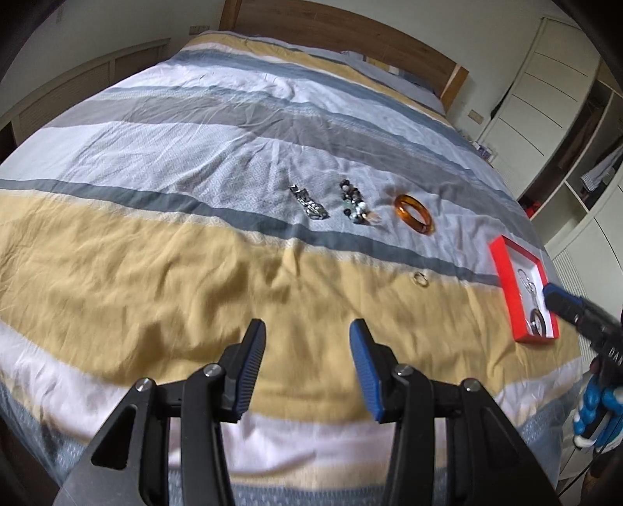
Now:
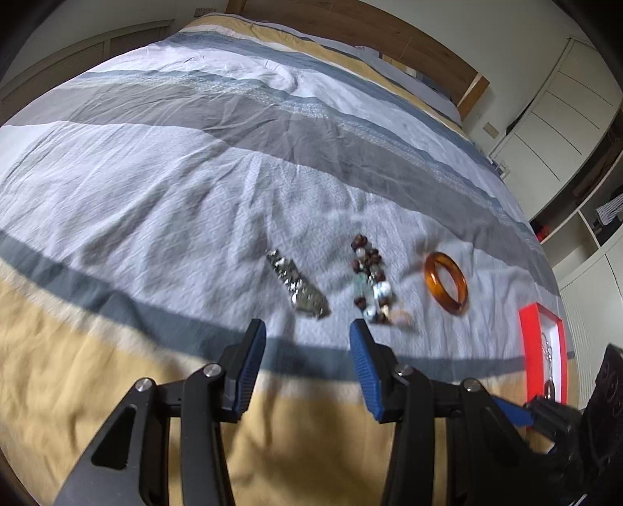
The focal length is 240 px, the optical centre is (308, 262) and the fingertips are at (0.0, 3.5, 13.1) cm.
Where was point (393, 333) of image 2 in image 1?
[370, 228]
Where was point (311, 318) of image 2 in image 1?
[318, 218]
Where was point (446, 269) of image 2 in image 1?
[412, 206]
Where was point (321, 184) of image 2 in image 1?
[318, 155]
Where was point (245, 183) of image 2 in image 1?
[272, 154]
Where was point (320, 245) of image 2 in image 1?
[320, 184]
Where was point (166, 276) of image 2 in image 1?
[233, 196]
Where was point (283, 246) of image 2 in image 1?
[298, 184]
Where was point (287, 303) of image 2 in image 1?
[303, 212]
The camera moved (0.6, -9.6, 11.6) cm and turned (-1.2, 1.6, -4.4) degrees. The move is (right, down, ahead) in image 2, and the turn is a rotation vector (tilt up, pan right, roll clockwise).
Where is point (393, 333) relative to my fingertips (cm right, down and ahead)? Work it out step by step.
In image 1: (370, 228)
Lens distortion: small
With the camera's turn undone = (370, 228) rotated by (1.2, -1.6, 4.4) degrees = (366, 228)
Parallax in y = 228 - 333 = -105 px
Pixels from centre = 228 - 262 = -34 px
Depth = (focal length × move down - pixels from centre × move ahead) / parallax = (240 × (-9.6) - (-34) × 11.6) / (-105) = (-2304 - (-394.4)) / (-105) = -1909.6 / (-105) = 18.2 cm
Right of the camera ≈ 7.0 cm
Down from the camera ≈ 5.9 cm
Offset = (right, down, depth) - fingertips = (7.0, 5.9, 18.2) - (0.0, 3.5, 13.1) = (7.0, 2.4, 5.1) cm
Between the fingers? no
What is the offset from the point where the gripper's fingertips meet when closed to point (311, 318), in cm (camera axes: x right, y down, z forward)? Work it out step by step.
In image 1: (318, 218)
Lens distortion: small
With the camera's turn undone = (318, 218) rotated by (1.2, -1.6, 4.4) degrees = (315, 213)
Parallax in y = 213 - 318 = -105 px
Pixels from centre = 213 - 262 = -49 px
Depth = (focal length × move down - pixels from centre × move ahead) / parallax = (240 × (-9.6) - (-49) × 11.6) / (-105) = (-2304 - (-568.4)) / (-105) = -1735.6 / (-105) = 16.5 cm
Right of the camera = (x - centre x) × depth / focal length = (311 - 308) × 16.5 / 240 = 0.2 cm
Down from the camera = (y - centre y) × depth / focal length = (318 - 262) × 16.5 / 240 = 3.9 cm
Offset = (right, down, depth) - fingertips = (0.2, 3.9, 16.5) - (0.0, 3.5, 13.1) = (0.2, 0.4, 3.4) cm
Between the fingers? no
